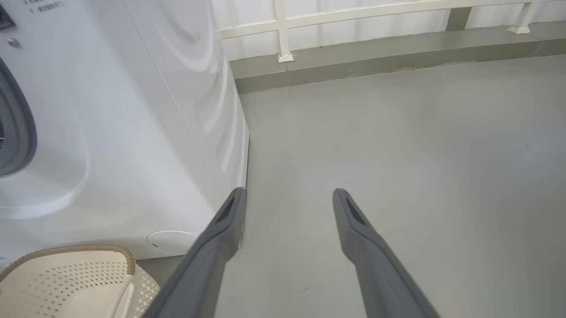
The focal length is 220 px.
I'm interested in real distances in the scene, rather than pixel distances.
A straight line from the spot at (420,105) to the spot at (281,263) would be 0.68 m long.
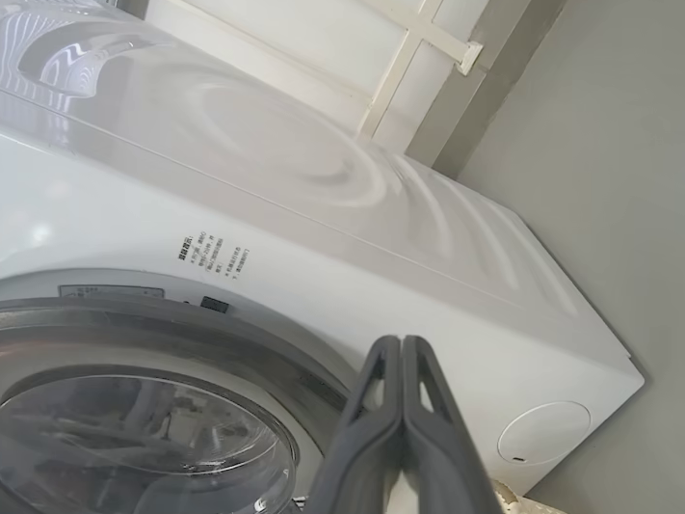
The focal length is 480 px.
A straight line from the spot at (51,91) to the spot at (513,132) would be 0.79 m long.
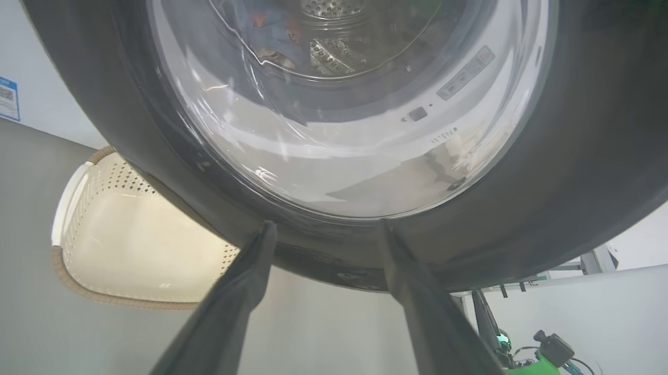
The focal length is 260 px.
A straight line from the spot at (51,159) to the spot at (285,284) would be 0.49 m long.
